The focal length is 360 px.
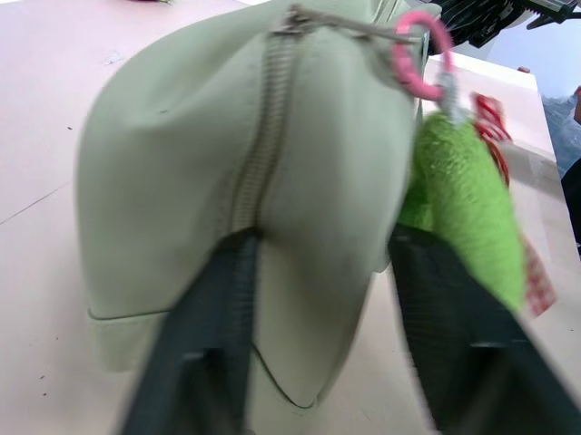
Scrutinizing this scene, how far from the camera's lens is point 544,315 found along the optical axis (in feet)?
0.81

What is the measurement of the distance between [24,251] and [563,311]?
1.183ft

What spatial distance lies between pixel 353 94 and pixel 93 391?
0.17 m

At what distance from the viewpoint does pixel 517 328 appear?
2.59 inches

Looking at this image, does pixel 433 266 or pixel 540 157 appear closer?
pixel 433 266

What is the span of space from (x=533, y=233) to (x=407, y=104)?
29.2 centimetres

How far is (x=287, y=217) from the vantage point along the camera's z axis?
0.09 metres

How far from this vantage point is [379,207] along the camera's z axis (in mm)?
85

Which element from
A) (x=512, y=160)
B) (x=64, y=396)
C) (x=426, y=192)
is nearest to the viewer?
(x=426, y=192)

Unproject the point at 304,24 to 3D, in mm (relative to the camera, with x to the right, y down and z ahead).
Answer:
(3, -43, 80)

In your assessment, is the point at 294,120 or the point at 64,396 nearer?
the point at 294,120

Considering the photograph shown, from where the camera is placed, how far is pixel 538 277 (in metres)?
0.27

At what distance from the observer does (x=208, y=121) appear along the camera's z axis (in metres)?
0.08

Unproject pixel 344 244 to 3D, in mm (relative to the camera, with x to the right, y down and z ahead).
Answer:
(12, 7, 84)

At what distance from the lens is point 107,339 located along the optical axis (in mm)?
136

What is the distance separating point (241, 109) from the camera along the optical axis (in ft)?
0.26

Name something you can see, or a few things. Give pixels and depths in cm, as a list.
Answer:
- keychain (463,198): 9.2 cm

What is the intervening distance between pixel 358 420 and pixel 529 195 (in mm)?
303
